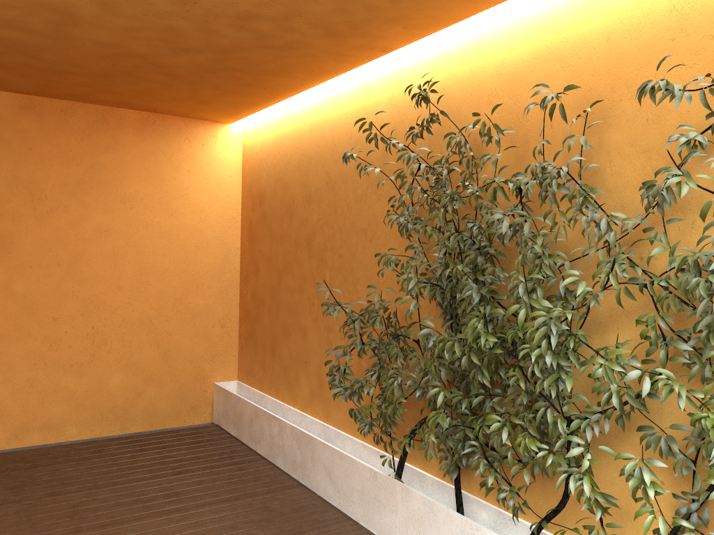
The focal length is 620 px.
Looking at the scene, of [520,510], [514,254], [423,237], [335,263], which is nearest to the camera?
[520,510]

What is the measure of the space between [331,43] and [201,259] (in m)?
2.99

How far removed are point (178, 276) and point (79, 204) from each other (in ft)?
3.58

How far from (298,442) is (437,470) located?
1.34 meters

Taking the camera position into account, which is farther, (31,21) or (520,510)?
(31,21)

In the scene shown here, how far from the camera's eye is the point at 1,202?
514cm

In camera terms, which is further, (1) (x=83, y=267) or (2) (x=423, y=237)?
(1) (x=83, y=267)

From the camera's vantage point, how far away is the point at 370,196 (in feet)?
14.1

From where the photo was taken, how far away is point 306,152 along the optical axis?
201 inches

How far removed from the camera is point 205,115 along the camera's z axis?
5.84 meters

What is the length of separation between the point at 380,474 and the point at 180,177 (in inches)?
140

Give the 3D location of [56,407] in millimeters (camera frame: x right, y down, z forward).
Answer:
(-2632, 1232, 5422)

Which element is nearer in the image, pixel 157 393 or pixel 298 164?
pixel 298 164

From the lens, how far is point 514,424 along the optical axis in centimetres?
273

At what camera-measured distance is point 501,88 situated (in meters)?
3.27

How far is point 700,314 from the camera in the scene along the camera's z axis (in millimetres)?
2094

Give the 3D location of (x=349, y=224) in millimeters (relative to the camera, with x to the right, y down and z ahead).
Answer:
(-54, -315, 4536)

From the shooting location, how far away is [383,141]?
3.68m

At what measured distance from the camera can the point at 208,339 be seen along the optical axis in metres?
6.14

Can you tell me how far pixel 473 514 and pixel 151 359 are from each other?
3.60m

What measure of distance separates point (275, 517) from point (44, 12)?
3286mm

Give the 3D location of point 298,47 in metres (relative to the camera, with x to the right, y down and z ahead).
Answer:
(-0.37, -1.37, 3.86)

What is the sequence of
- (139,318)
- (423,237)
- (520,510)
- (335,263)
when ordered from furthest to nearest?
(139,318) > (335,263) > (423,237) > (520,510)
